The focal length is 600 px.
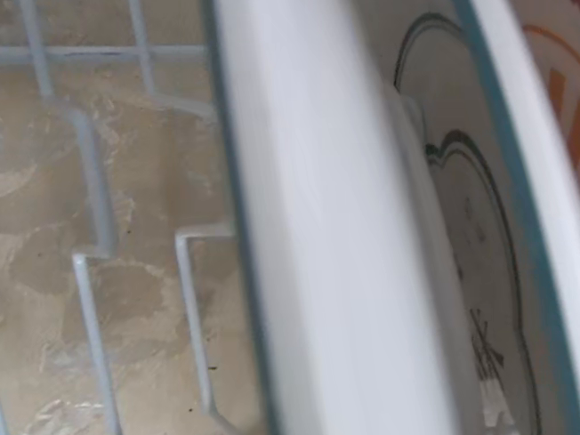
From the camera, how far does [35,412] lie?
0.667ft

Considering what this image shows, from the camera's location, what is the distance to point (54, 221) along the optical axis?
0.673 feet

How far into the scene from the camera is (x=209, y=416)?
0.223 metres

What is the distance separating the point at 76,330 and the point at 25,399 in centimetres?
2.2

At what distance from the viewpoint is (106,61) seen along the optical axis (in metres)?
0.210

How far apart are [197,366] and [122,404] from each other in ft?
0.080

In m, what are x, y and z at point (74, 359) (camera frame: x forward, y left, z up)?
(0.207, 0.062, -0.041)

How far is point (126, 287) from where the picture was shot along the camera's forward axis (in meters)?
0.213

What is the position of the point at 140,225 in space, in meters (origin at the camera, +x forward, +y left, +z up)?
(0.215, 0.044, -0.003)

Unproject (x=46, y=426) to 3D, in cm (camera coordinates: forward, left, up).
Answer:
(20.4, 6.8, -5.9)

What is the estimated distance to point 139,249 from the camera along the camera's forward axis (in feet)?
0.703

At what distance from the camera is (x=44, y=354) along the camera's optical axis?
0.204 metres

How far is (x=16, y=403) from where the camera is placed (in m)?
0.201

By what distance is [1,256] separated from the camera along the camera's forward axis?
0.200m
